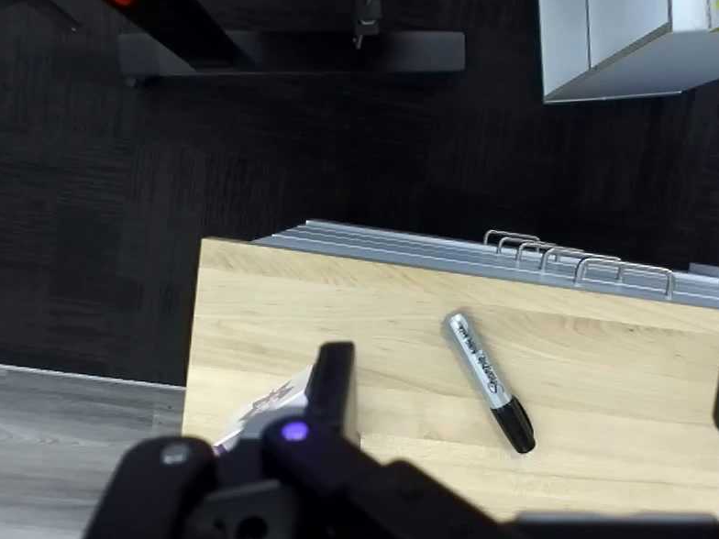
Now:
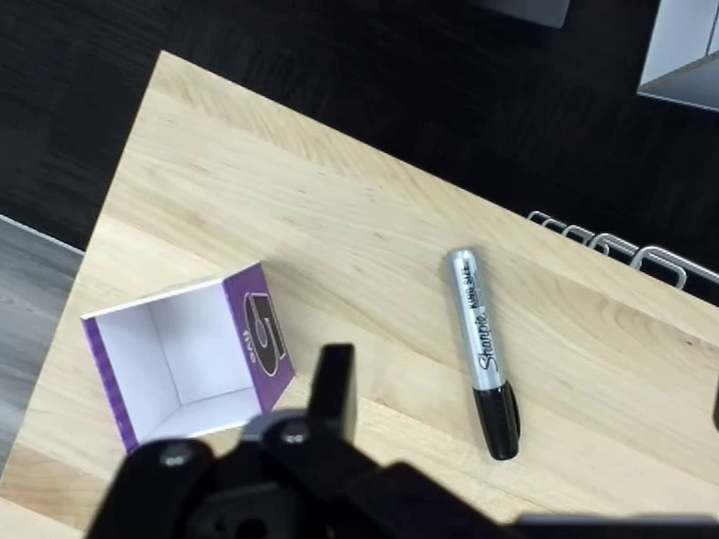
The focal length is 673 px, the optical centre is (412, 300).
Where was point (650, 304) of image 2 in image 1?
[596, 311]
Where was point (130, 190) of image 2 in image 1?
[206, 342]
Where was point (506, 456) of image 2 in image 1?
[528, 448]
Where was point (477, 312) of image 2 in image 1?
[477, 355]
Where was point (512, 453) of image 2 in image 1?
[531, 445]
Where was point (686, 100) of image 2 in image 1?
[586, 97]
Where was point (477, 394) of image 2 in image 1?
[494, 412]
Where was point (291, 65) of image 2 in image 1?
[243, 165]
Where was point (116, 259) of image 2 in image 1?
[210, 395]
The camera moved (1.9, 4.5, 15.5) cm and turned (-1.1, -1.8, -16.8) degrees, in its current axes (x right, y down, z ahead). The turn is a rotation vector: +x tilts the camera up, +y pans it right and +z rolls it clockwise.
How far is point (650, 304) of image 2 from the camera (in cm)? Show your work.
Same point in image 1: (596, 311)
Lens distortion: small
Without the rotation = (596, 311) rotated by (1.1, 1.8, 16.8) degrees = (609, 355)
Shift in y = 355 - 304 = 51 px
Pixels from centre = 355 - 300 = 55 px
Depth = (focal length * move down - pixels from centre * move ahead) / shift = (673 * 4.5 - 55 * 15.5) / 51 = (3028.5 - 852.5) / 51 = 2176 / 51 = 42.7 cm
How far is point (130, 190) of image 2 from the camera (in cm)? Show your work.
Same point in image 1: (206, 342)
Lens distortion: small
Without the rotation = (206, 342) rotated by (1.1, 1.8, 16.8) degrees = (227, 271)
Shift in x = 227 - 130 = 97 px
Pixels from centre = 227 - 412 = -185 px
Depth = (focal length * move right - pixels from centre * move ahead) / shift = (673 * 1.9 - (-185) * 15.5) / 97 = (1278.7 - (-2867.5)) / 97 = 4146.2 / 97 = 42.7 cm
